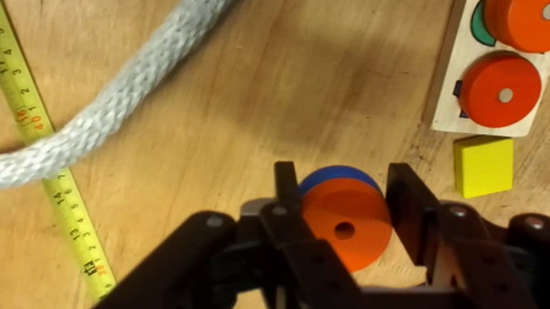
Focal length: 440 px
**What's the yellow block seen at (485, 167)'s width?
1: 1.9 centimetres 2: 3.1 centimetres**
2: 3.1 centimetres

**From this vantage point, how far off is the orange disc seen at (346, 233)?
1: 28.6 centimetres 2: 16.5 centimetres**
2: 16.5 centimetres

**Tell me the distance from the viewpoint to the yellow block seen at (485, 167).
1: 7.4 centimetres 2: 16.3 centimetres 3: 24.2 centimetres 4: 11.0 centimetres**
3: 24.2 centimetres

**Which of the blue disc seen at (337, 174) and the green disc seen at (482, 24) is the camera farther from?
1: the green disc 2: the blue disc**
1: the green disc

